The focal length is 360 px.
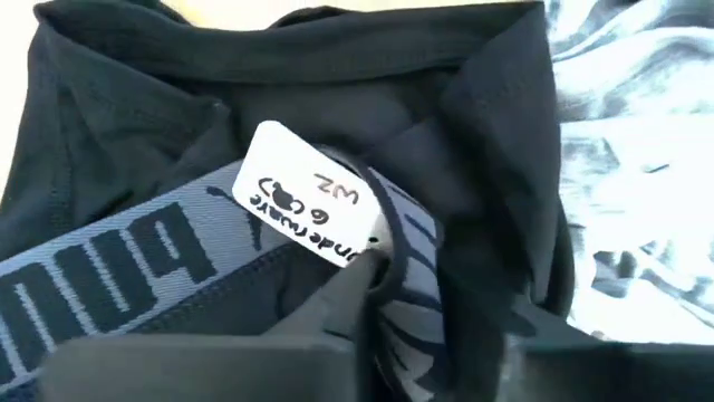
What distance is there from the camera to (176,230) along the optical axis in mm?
118

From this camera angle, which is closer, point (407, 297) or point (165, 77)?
point (407, 297)

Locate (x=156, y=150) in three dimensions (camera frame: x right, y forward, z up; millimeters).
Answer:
(-70, 124, 19)

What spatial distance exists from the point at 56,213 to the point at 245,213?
66 mm

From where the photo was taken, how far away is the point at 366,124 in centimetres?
11.9

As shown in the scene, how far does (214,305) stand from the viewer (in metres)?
0.118

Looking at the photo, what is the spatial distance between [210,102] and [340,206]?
0.186 feet

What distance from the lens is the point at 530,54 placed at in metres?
0.105

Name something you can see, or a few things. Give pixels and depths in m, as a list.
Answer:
- dark navy garment (279, 101): 0.120 m
- white label (307, 195): 0.113 m
- grey waistband (397, 268): 0.096 m

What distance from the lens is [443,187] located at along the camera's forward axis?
0.116 meters

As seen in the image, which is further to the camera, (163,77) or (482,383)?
(163,77)

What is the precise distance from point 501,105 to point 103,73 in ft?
0.407

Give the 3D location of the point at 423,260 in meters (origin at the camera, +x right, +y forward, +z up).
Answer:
(0.017, 0.098, -0.015)

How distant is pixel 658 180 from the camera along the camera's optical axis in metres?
0.116

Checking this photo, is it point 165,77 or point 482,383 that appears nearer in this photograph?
point 482,383

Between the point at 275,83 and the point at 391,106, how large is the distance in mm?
39

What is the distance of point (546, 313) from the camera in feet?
0.215

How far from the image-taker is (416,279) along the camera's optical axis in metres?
0.096
